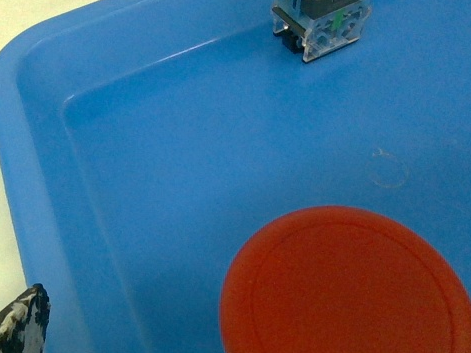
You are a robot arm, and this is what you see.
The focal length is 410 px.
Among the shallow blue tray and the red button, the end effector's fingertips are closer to the red button.
